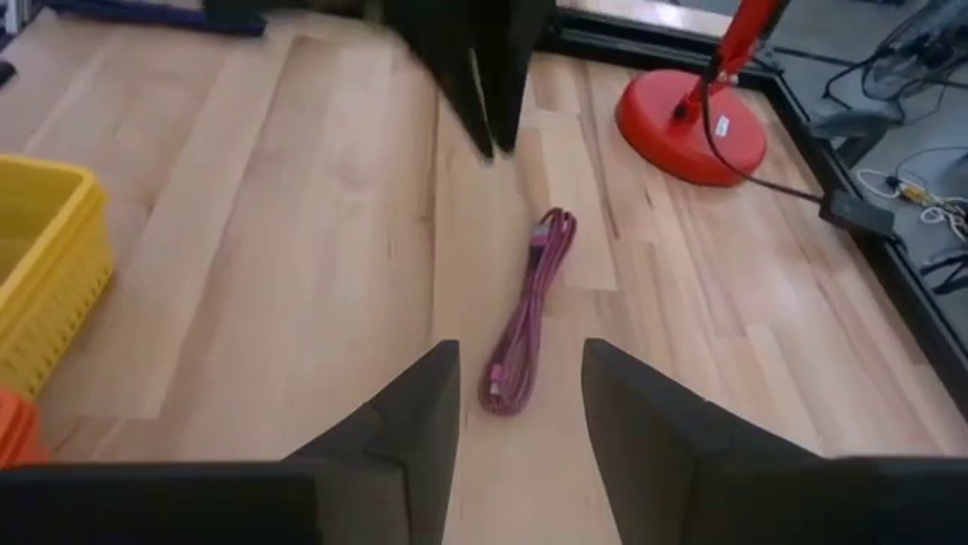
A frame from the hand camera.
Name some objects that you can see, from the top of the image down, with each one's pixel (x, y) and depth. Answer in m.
- red lamp: [658, 114]; 0.459 m
- black power adapter: [840, 208]; 0.415 m
- yellow plastic basket: [56, 259]; 0.223 m

